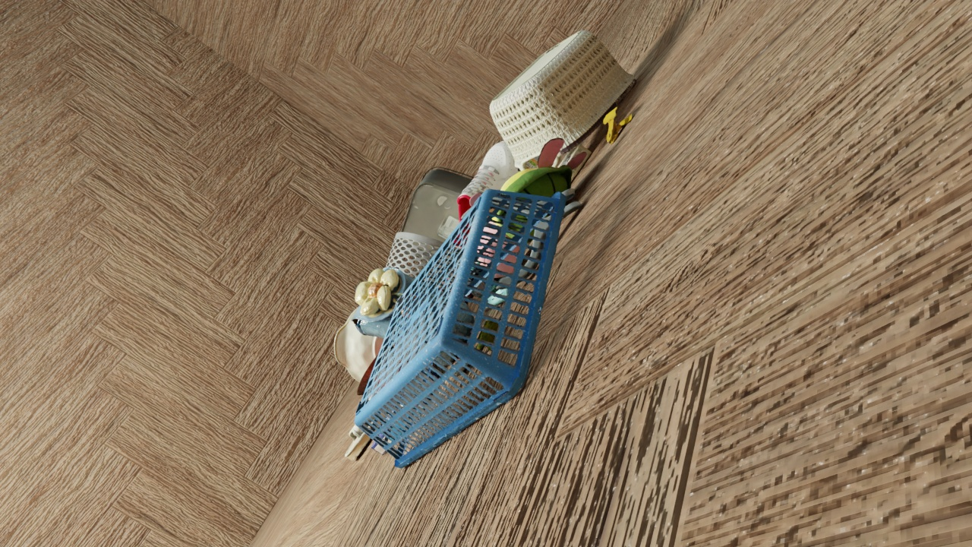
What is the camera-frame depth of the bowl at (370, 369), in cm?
120.7
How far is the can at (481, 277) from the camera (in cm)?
117.4
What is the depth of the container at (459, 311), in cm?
84.2
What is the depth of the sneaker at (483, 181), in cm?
128.0
